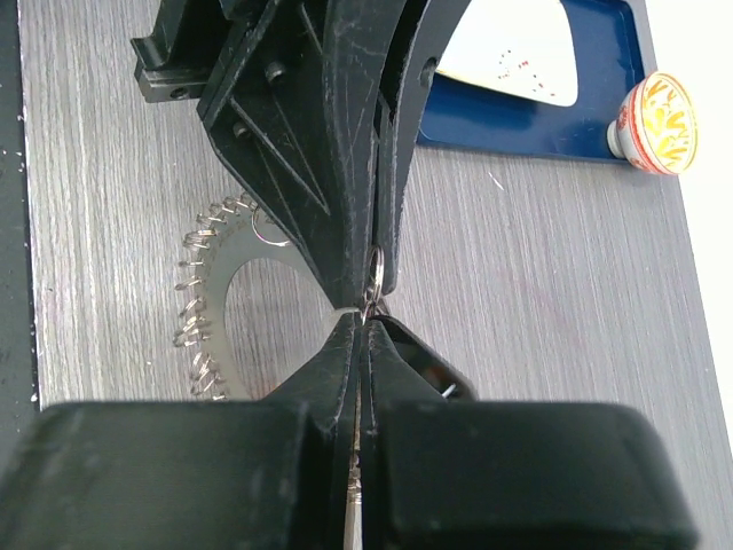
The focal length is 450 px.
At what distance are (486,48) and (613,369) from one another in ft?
1.160

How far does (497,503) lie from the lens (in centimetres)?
3.0

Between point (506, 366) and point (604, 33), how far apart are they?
0.431 metres

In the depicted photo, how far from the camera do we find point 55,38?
0.914ft

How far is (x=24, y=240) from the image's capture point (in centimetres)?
25.8

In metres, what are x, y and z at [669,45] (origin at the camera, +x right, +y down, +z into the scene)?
(0.411, -0.312, 0.605)

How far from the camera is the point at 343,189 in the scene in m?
0.130

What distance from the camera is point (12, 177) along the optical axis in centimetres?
25.9

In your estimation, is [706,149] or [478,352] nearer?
[478,352]

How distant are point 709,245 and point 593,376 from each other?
28.4 cm

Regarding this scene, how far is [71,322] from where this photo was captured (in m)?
0.263

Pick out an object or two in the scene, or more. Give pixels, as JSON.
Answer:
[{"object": "small split ring", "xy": [375, 273]}]

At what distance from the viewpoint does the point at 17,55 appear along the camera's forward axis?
0.880 ft

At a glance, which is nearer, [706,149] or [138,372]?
[138,372]

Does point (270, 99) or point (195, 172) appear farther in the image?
point (195, 172)

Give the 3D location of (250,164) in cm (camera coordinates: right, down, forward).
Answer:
(-4.1, -3.8, 15.4)

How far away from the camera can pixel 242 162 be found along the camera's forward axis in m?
0.153

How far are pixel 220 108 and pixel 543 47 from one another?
0.442 m
